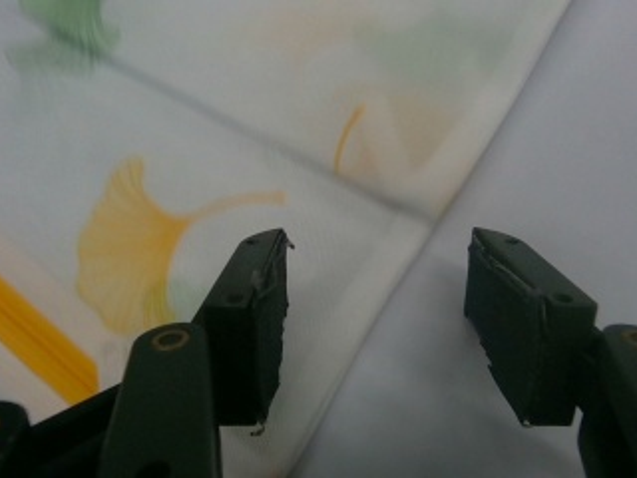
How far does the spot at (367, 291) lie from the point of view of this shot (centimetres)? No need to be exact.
about 12 cm

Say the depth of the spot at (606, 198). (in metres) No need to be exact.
about 0.13 m

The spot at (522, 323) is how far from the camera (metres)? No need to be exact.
about 0.07 m

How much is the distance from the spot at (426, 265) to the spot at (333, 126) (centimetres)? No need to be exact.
about 6 cm

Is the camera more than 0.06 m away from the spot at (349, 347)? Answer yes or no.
yes

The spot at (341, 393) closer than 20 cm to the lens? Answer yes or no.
yes

